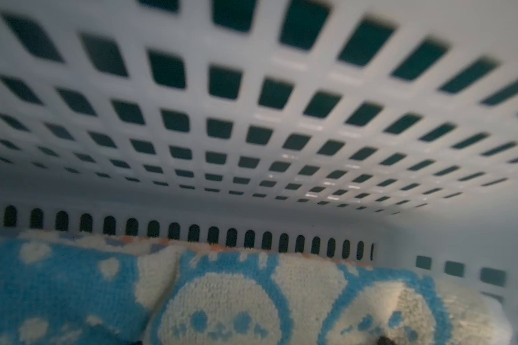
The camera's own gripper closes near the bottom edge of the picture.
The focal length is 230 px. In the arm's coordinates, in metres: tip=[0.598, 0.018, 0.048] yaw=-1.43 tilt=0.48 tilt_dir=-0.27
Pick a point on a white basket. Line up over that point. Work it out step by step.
White basket: at (494, 121)
Going straight down, the gripper lands at: (259, 337)
Error right in the picture: about 0.052 m
Error up in the picture: about 0.072 m
Picture right, in the arm's axes = (cos(yaw), sin(yaw)) = (cos(-1.43), sin(-1.43)) = (0.140, -0.990)
Picture up, in the arm's axes = (-sin(yaw), cos(yaw)) = (0.990, 0.140)
Move = error right * picture right + error up * picture up = 0.052 * (0.140, -0.990) + 0.072 * (0.990, 0.140) = (0.079, -0.041) m
Target = tip + move = (0.598, 0.018) + (0.079, -0.041) = (0.677, -0.023) m
Distance to move = sqrt(0.079^2 + (-0.041)^2) = 0.089 m
Already lined up (within 0.02 m)? 0.089 >= 0.02, so no
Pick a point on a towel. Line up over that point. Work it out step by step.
Towel: at (254, 324)
Going straight down, the gripper lands at: (259, 337)
Error right in the picture: about -0.003 m
Error up in the picture: about 0.008 m
Picture right, in the arm's axes = (cos(yaw), sin(yaw)) = (cos(-1.43), sin(-1.43)) = (0.140, -0.990)
Picture up, in the arm's axes = (-sin(yaw), cos(yaw)) = (0.990, 0.140)
Move = error right * picture right + error up * picture up = -0.003 * (0.140, -0.990) + 0.008 * (0.990, 0.140) = (0.007, 0.004) m
Target = tip + move = (0.598, 0.018) + (0.007, 0.004) = (0.605, 0.022) m
Distance to move = sqrt(0.007^2 + 0.004^2) = 0.008 m
Already lined up (within 0.02 m)? 0.008 < 0.02, so yes
